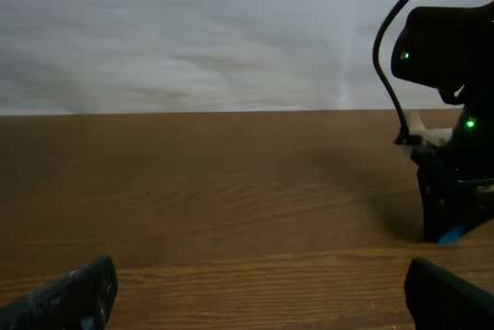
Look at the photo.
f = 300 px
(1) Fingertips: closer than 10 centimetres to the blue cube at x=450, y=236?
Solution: no
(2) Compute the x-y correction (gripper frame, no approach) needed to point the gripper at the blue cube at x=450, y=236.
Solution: right: 19.1 centimetres, down: 13.3 centimetres
